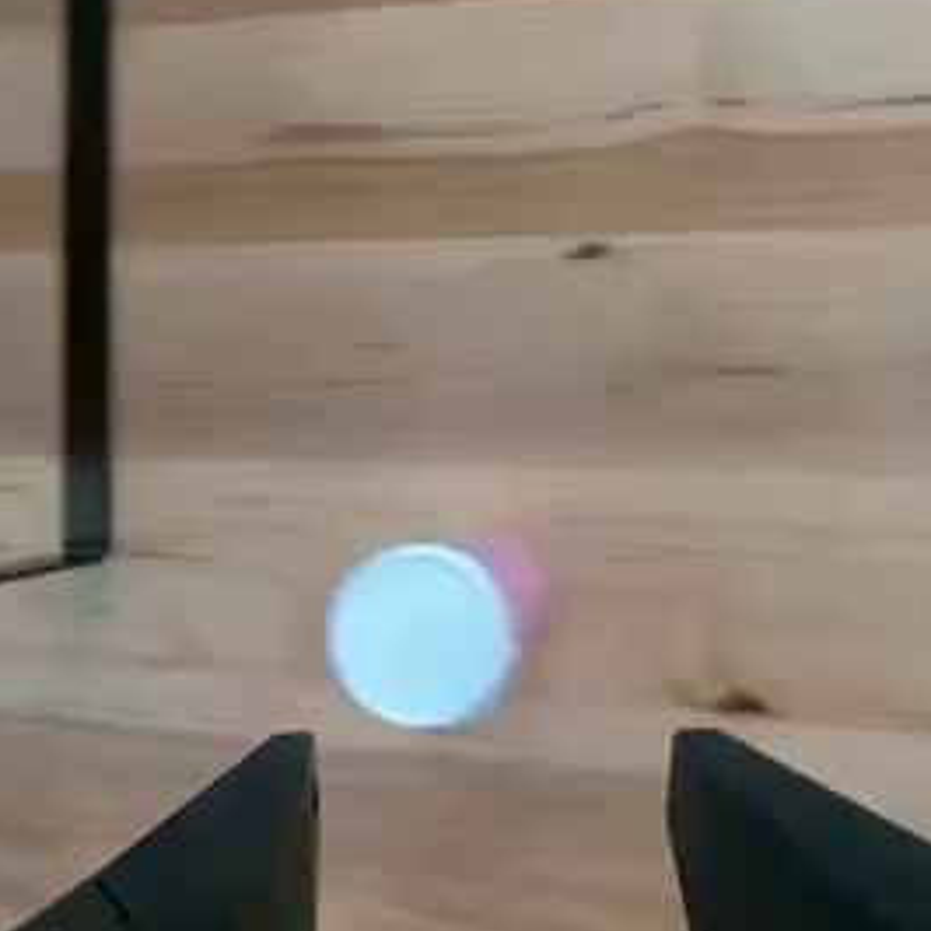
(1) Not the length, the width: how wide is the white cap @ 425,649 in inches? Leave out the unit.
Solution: 1.1
